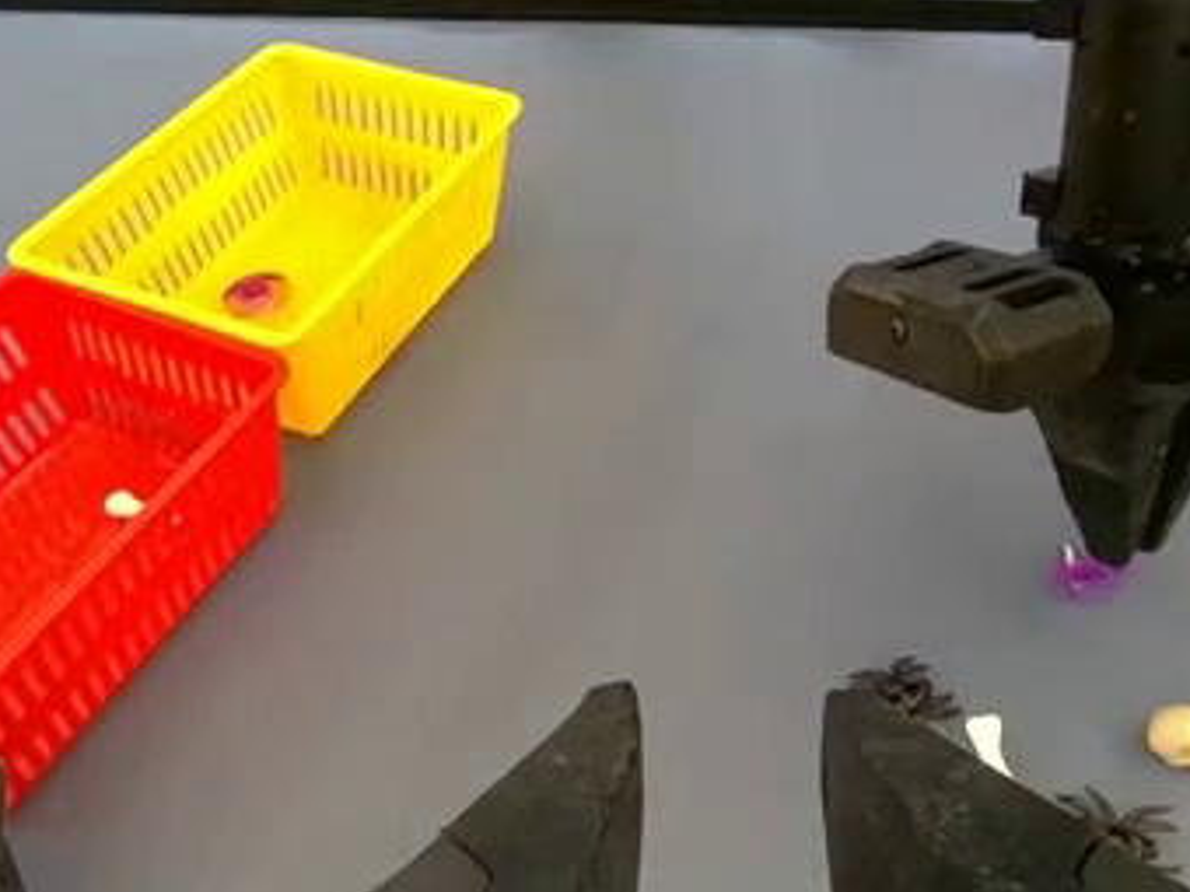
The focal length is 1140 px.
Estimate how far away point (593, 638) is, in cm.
33.4
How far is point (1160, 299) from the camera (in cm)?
25.1
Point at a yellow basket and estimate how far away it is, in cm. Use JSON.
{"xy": [320, 176], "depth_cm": 46.9}
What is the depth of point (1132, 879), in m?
0.067
